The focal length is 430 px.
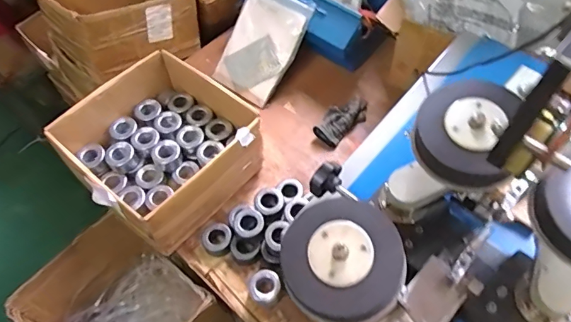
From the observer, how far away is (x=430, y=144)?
526 millimetres

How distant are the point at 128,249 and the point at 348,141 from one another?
22.69 inches

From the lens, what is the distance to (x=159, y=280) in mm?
1090

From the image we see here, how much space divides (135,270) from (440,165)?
2.746 feet

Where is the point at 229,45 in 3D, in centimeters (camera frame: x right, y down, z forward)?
(-14.8, -30.2, 113.8)

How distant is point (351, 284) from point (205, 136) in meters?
0.60

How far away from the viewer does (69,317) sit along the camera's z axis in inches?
38.21

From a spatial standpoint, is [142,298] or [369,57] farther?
[369,57]

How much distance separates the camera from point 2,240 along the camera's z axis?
68.81 inches

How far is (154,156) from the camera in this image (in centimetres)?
93.6

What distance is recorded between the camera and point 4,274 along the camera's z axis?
1.77 m

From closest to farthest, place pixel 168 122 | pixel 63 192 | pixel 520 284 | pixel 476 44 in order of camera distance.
pixel 520 284 < pixel 476 44 < pixel 168 122 < pixel 63 192

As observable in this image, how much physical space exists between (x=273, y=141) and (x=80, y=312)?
59.3 centimetres

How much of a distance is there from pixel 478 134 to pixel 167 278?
852mm

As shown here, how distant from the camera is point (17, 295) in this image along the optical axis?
86.4cm

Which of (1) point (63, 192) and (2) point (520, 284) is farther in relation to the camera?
(1) point (63, 192)

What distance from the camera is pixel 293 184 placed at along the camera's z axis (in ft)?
3.08

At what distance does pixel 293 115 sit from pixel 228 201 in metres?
0.28

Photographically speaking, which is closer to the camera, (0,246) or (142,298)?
(142,298)

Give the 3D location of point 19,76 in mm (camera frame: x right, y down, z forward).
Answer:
(-1083, -345, 1760)

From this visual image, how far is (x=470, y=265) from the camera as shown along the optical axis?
56.3cm

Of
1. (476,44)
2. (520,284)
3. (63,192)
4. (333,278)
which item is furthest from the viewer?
(63,192)

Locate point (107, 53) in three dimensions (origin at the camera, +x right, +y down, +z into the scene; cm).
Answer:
(-44.6, -26.9, 108.2)
